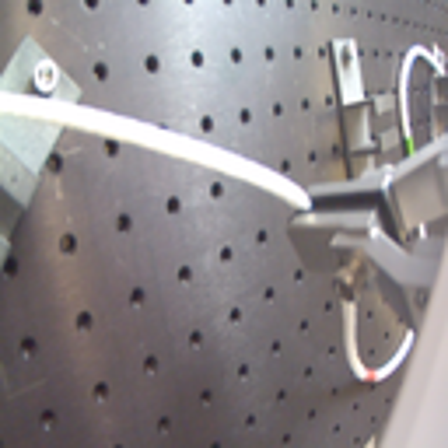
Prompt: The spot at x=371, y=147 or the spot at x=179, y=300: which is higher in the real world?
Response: The spot at x=371, y=147.

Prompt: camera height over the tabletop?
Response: Roughly 14.8 centimeters.

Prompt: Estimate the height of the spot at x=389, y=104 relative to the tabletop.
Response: Roughly 3.1 centimeters.

